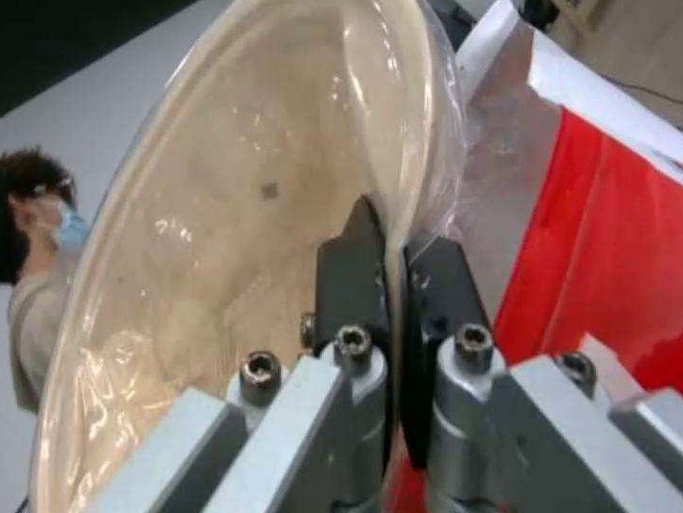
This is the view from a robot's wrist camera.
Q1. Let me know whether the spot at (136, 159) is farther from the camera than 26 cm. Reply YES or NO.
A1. NO

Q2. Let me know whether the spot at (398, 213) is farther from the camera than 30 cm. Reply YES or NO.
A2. NO

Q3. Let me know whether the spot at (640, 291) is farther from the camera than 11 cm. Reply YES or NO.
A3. YES

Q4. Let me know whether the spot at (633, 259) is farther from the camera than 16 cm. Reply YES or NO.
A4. YES

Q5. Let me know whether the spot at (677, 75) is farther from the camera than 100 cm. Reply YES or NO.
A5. YES

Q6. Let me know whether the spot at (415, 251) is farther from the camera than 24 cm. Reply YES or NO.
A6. NO

